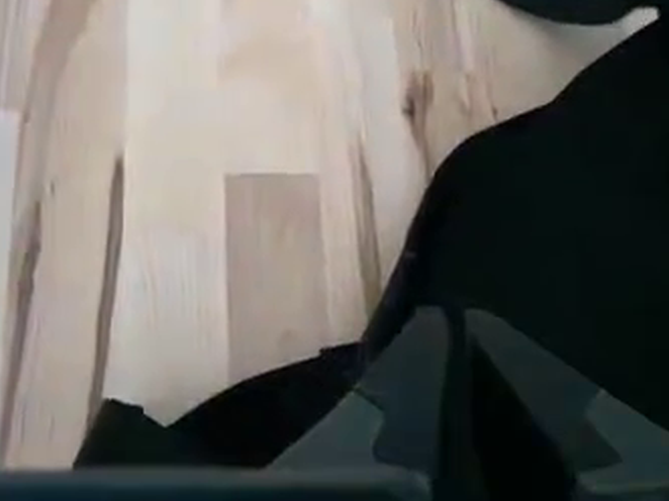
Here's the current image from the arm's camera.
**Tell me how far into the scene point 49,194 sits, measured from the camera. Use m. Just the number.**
0.289

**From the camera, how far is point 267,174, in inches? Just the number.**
12.0

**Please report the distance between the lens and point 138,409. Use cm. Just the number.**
27.0

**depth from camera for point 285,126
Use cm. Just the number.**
31.2

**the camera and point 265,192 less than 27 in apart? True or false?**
true

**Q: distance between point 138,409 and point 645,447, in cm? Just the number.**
23.9

